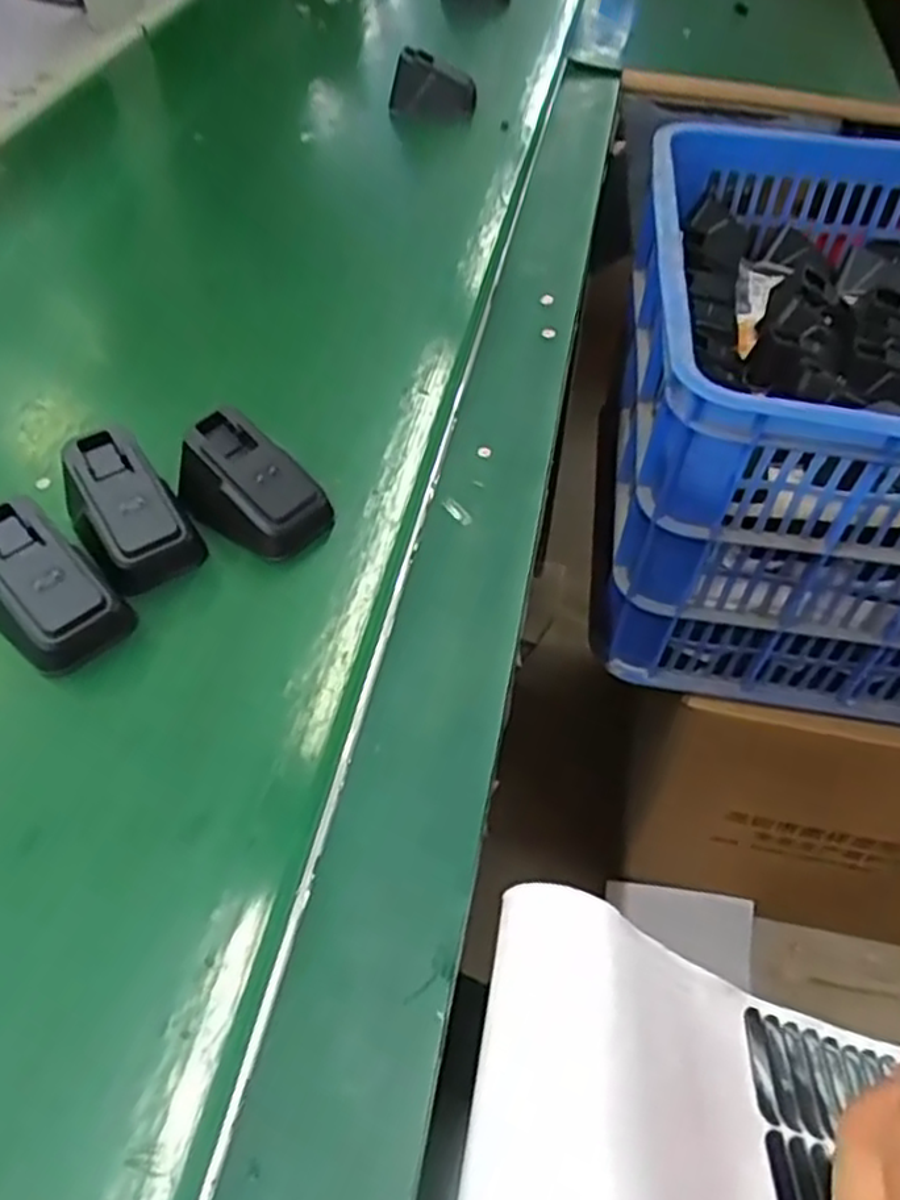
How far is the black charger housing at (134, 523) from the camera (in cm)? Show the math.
Edge pixels: (72, 439), (169, 579)
Actual size ≈ 7.4 cm
Apparent size = √((169 − 72)² + (579 − 439)²) = 170 px
Focal length ≈ 840 px
Distance from the camera = focal length × actual size ÷ apparent size = 840 × 7.4 ÷ 170 = 36.6 cm
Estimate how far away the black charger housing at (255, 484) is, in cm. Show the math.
Edge pixels: (185, 436), (313, 545)
Actual size ≈ 7.4 cm
Apparent size = √((313 − 185)² + (545 − 436)²) = 168 px
Distance from the camera = focal length × actual size ÷ apparent size = 840 × 7.4 ÷ 168 = 37.0 cm
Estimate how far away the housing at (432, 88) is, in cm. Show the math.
Edge pixels: (391, 90), (476, 90)
Actual size ≈ 7.1 cm
Apparent size = 476 − 391 = 85 px
Distance from the camera = focal length × actual size ÷ apparent size = 840 × 7.1 ÷ 85 = 70.2 cm
